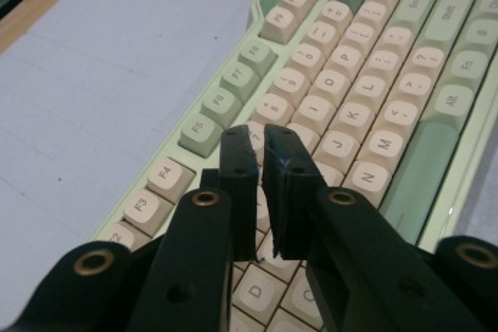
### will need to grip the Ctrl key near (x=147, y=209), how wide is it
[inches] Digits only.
0.7

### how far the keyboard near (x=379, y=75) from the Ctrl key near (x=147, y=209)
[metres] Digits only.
0.135

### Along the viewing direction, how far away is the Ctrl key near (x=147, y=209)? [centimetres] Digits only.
14.4

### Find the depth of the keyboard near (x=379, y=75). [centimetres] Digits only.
16.1

